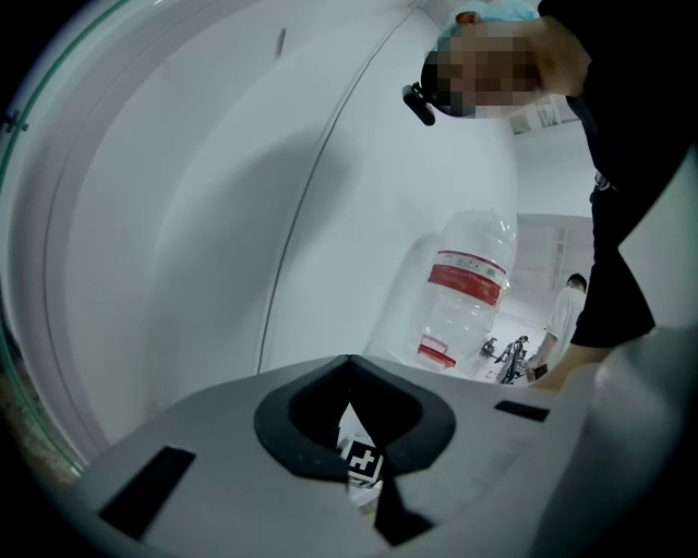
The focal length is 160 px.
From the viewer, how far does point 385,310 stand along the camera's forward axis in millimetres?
505

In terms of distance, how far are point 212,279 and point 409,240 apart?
541 mm

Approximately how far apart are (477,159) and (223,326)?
50.18 inches

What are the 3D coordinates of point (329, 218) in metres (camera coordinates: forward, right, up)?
(0.381, -0.046, 0.142)

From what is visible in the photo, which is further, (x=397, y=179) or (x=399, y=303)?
(x=399, y=303)

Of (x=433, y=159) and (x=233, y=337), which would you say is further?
(x=433, y=159)

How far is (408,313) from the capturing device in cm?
55.3

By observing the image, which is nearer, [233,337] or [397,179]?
[233,337]

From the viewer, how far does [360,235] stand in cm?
42.4

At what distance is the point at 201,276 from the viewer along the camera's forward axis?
0.916 ft

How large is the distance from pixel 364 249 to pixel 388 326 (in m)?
0.27

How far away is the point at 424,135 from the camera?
465 millimetres

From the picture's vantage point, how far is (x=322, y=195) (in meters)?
0.36

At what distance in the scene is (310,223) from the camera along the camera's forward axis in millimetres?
364

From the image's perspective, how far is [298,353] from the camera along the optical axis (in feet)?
1.32

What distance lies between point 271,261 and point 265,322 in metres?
0.14

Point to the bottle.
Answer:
(464, 289)

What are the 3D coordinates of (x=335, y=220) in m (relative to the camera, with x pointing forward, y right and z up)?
(0.388, -0.033, 0.138)
